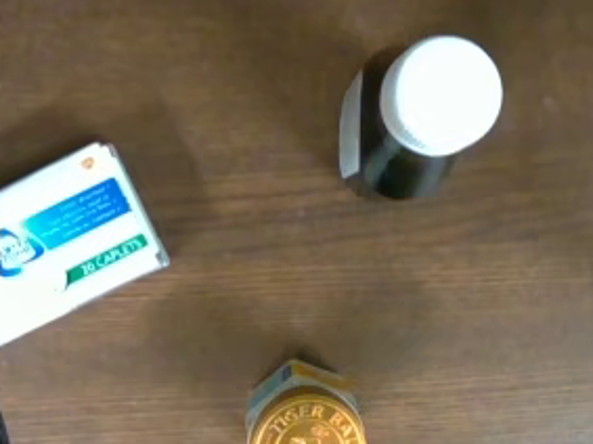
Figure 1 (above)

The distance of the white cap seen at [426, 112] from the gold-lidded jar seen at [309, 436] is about 12 cm.
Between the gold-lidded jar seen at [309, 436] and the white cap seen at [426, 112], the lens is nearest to the white cap.
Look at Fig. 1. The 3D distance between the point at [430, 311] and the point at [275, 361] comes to 7 cm.
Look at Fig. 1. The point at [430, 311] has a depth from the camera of 29 cm.
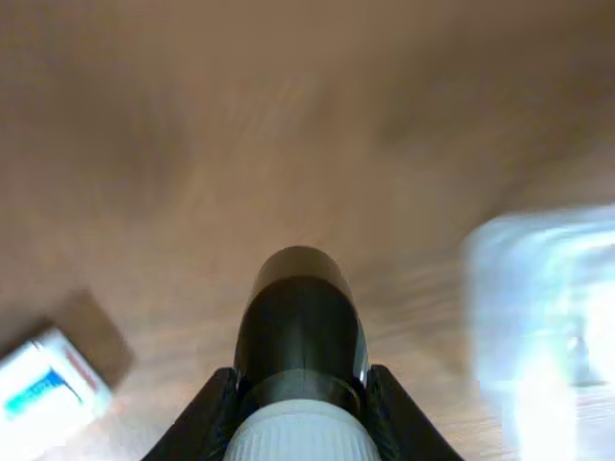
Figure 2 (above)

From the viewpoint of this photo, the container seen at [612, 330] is 27 cm away.
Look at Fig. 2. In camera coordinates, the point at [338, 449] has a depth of 7 cm.
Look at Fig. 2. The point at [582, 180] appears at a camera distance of 25 cm.
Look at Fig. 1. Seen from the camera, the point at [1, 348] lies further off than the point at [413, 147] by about 9 cm.
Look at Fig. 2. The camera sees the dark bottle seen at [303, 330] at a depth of 10 cm.
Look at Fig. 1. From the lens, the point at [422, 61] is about 17 cm away.
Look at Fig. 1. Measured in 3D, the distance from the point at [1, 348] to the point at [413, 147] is 19 cm.
